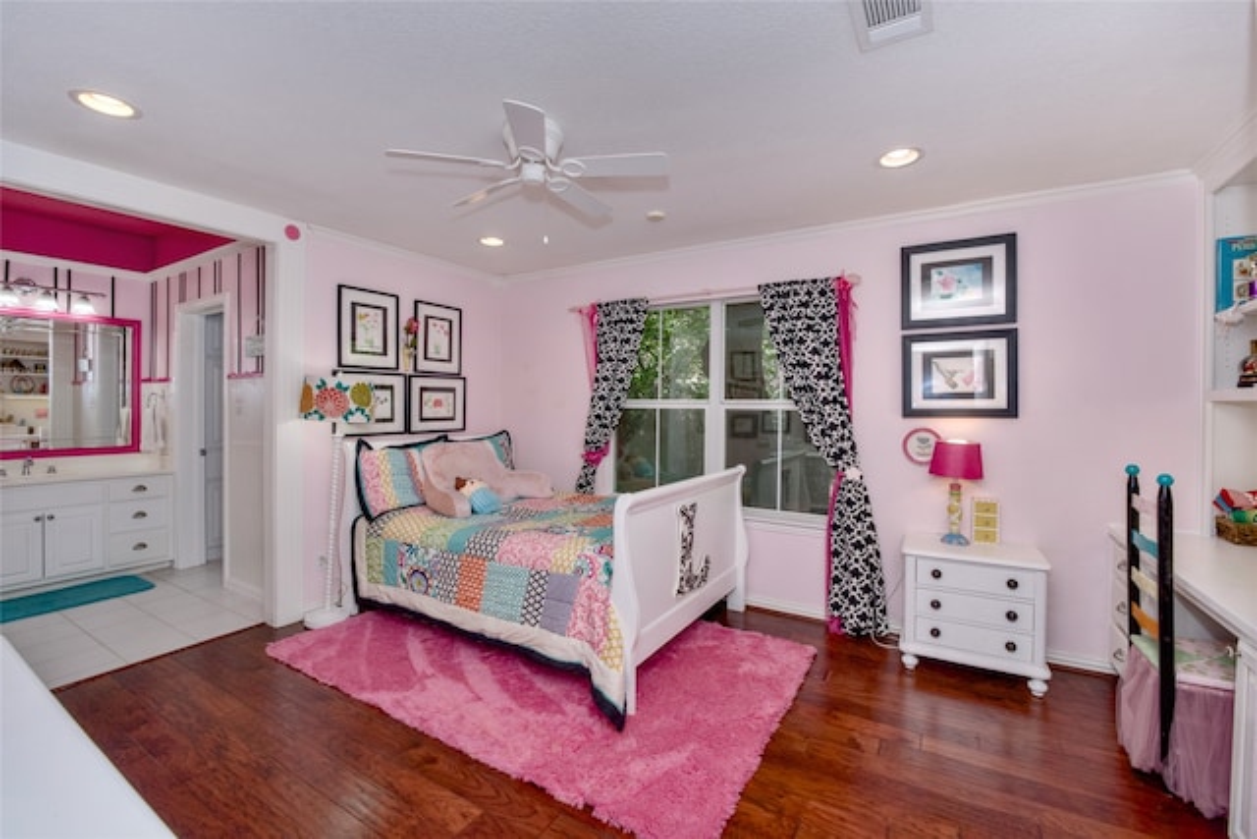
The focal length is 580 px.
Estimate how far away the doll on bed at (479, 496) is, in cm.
354.3
